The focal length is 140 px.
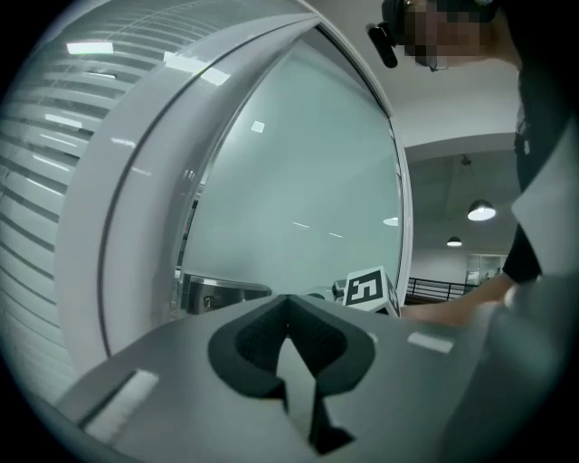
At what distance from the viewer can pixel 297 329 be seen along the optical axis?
0.090 meters

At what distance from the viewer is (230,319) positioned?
0.063 m

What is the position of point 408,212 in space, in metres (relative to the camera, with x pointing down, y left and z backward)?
(-0.080, -0.561, -0.515)

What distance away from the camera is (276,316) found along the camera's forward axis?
0.287ft

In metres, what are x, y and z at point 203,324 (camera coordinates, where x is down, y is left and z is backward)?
(0.049, 0.045, -0.056)

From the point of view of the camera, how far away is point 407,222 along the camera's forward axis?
507 mm

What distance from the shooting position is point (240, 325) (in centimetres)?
6.0

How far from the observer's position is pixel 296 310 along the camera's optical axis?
0.092m

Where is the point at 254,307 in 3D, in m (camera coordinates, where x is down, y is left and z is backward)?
(0.050, 0.022, -0.080)

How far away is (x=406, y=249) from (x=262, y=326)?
2.227ft

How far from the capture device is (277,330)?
8.8cm

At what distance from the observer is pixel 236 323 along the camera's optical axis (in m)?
0.061

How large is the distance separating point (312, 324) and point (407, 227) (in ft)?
2.234

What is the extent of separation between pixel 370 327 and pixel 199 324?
8.8cm

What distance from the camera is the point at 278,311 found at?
90mm
